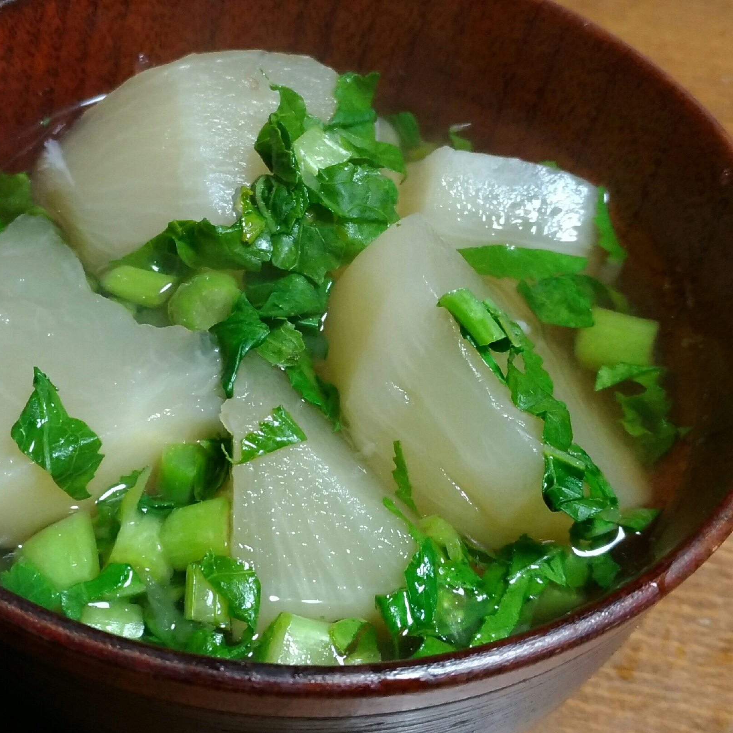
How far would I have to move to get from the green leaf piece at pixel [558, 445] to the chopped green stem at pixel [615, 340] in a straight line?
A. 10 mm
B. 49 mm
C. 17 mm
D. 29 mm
D
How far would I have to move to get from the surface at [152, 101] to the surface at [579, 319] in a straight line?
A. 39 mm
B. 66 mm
B
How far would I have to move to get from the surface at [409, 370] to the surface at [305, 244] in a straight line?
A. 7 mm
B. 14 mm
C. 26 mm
C
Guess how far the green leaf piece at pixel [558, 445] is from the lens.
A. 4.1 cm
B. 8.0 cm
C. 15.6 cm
C
